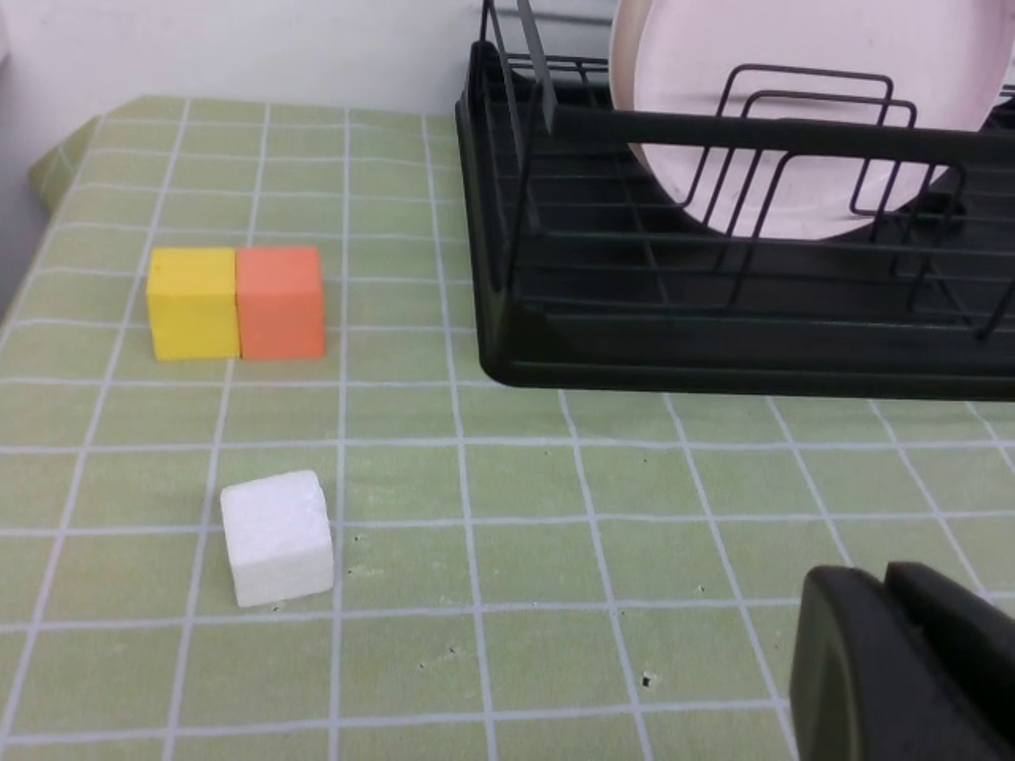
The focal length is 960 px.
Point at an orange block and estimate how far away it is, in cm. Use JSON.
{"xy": [279, 292], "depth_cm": 41.1}
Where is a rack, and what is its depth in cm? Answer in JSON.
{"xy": [590, 321], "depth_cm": 41.5}
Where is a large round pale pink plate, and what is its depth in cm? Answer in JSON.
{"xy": [942, 51], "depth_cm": 49.8}
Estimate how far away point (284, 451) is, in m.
0.39
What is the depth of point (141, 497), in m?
0.36
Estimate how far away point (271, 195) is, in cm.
54.6
